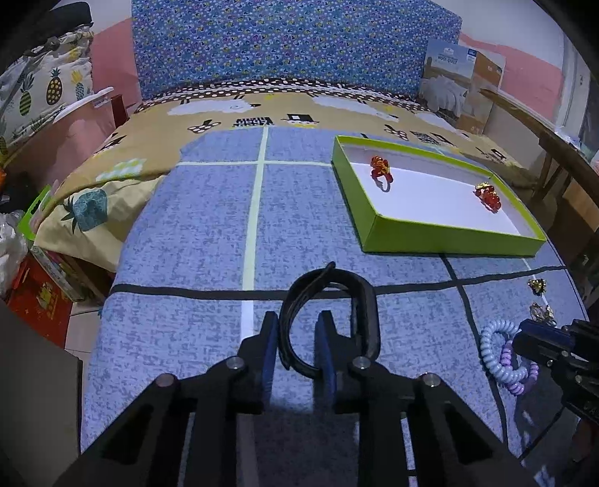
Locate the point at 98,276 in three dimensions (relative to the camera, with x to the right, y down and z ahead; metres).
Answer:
(-0.591, 0.086, 0.492)

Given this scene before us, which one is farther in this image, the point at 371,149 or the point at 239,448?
the point at 371,149

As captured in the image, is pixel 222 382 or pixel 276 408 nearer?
pixel 222 382

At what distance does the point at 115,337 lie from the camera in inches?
3.87

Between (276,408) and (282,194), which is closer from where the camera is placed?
(276,408)

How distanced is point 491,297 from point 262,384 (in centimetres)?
19.2

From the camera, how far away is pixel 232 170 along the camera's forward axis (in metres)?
0.236

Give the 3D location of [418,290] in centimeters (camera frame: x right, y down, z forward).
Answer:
(8.4, 3.2, 14.7)

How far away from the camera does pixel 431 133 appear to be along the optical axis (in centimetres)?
71.7

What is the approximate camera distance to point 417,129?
710mm

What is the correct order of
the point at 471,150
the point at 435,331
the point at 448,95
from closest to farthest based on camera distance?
the point at 435,331 → the point at 471,150 → the point at 448,95

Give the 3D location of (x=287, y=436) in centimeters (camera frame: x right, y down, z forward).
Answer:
(-0.5, 8.9, 8.1)

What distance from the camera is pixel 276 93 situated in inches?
33.84

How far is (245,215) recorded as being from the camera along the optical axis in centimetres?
18.5

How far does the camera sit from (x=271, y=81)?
3.312 feet

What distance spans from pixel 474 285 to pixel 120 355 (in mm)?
257

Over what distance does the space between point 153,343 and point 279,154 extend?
9.39 inches

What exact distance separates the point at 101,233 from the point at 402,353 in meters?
0.552

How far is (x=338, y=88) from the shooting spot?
1059 millimetres

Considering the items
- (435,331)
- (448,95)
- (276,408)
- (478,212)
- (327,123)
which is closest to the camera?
(276,408)

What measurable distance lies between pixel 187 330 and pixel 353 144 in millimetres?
251

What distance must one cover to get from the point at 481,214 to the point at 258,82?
1190 millimetres

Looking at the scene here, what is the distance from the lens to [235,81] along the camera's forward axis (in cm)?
99.3
